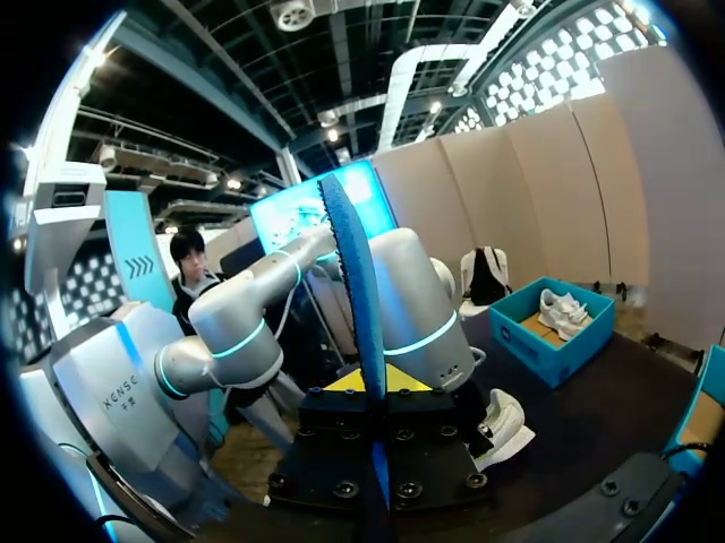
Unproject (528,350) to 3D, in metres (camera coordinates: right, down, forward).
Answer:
(0.438, 0.211, 0.576)

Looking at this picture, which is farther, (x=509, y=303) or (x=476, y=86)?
(x=476, y=86)

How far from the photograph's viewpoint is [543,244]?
210.4 cm

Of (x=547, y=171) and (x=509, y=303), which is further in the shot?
(x=547, y=171)

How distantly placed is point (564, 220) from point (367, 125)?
4.871 metres

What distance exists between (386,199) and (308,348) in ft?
5.350

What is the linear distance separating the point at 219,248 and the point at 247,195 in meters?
3.916

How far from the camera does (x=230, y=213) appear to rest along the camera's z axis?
535.7 centimetres

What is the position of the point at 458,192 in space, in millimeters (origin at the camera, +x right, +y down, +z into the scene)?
(724, -778, 1992)

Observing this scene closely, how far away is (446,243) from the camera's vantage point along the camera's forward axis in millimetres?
2107

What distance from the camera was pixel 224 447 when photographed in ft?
5.026

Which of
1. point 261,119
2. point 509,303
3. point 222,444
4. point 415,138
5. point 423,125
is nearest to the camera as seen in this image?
point 509,303

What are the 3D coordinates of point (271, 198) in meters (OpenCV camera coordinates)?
(-0.850, -0.631, 1.680)

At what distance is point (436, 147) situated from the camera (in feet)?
6.212

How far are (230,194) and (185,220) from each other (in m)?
1.362

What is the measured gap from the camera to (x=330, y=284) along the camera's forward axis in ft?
7.483

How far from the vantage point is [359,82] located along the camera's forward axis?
348.0cm

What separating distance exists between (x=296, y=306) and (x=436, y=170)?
1818mm

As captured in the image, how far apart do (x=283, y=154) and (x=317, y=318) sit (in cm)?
416.2

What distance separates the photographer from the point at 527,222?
204.5cm

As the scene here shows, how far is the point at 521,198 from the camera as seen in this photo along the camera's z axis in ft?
6.534

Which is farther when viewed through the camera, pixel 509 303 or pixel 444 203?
pixel 444 203

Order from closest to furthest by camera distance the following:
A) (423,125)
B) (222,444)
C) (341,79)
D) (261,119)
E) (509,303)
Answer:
(509,303) → (222,444) → (341,79) → (261,119) → (423,125)
